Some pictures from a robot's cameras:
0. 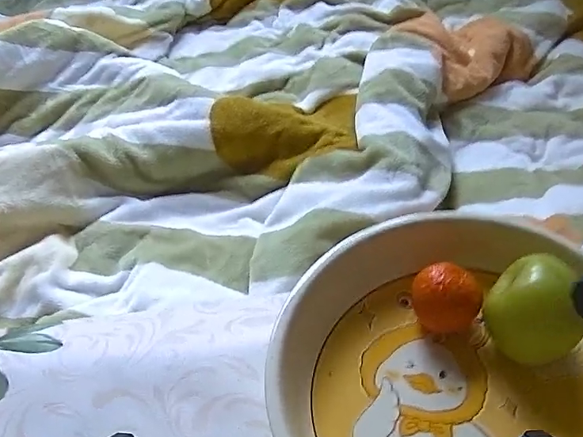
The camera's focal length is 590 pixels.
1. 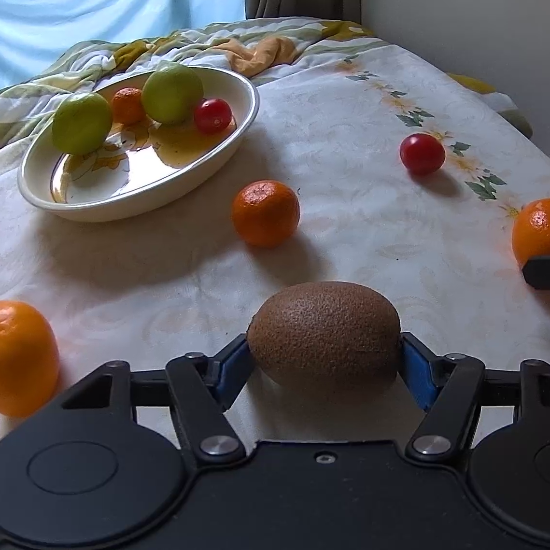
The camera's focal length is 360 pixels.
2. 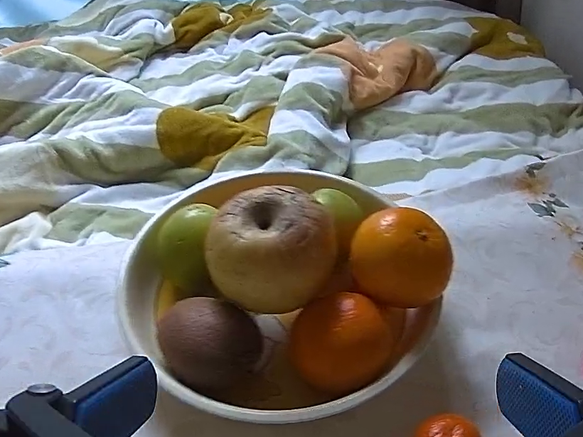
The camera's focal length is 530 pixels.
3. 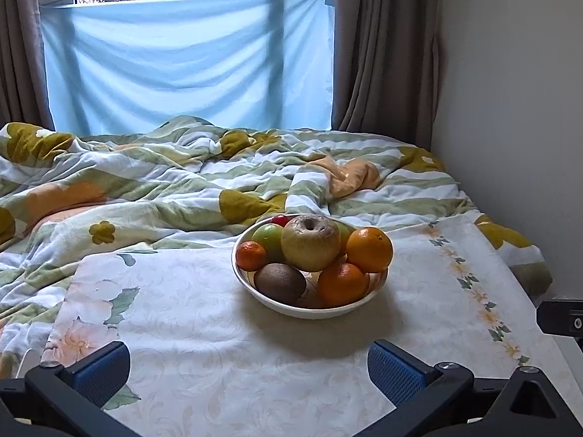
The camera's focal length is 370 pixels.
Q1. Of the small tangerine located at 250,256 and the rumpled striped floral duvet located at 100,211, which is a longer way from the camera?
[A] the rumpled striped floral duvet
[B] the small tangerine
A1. [A]

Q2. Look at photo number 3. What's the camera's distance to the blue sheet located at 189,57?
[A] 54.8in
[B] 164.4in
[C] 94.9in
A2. [A]

